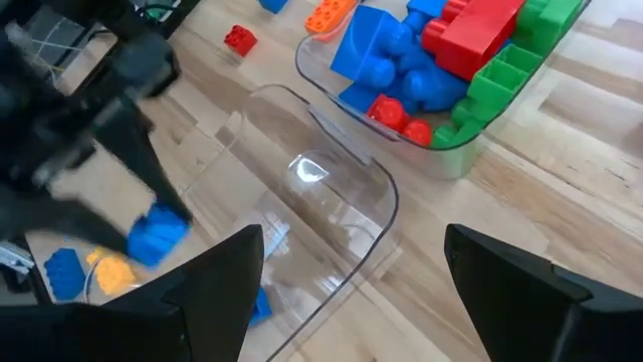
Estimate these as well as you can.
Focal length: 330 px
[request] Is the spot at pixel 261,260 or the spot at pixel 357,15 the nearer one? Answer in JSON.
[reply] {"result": "spot at pixel 261,260"}
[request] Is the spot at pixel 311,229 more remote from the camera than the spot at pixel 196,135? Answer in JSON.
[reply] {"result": false}
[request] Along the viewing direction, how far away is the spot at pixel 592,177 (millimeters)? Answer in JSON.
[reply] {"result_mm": 272}
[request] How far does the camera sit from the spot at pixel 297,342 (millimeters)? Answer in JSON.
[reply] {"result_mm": 314}
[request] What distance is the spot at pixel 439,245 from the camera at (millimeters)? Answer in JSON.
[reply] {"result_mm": 297}
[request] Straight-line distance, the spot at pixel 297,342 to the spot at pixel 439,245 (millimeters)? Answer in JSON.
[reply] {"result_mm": 163}
